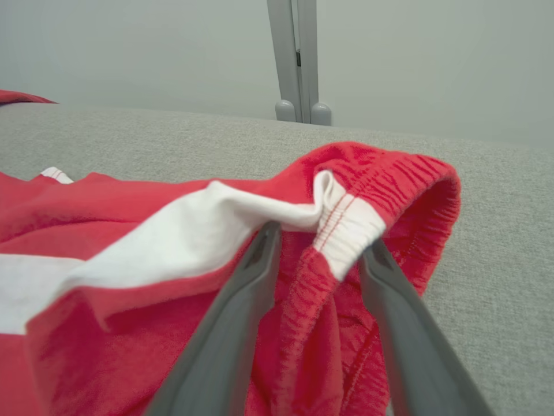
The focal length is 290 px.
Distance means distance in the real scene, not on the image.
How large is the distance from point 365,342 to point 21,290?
0.157 m

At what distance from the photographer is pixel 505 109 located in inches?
17.59

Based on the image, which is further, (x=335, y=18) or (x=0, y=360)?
(x=335, y=18)

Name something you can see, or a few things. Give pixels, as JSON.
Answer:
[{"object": "waistband", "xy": [343, 225]}]

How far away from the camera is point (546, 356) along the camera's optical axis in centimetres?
11.4

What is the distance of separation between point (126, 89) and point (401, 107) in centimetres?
60.4

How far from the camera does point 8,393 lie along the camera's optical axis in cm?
11.6

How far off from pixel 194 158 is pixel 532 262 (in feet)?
0.816

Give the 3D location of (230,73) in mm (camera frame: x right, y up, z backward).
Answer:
(-90, 264, -569)

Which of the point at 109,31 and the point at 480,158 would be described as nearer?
the point at 480,158

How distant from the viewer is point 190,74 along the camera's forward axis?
1.959ft

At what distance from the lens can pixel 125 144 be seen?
0.279 m

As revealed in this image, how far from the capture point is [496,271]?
145 mm

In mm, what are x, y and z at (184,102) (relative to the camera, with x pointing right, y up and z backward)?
(-205, 235, -655)

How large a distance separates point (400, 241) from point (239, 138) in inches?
7.38

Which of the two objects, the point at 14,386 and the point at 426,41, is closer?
the point at 14,386

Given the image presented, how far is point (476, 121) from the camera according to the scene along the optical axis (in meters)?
0.476

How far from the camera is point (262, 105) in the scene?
23.63 inches
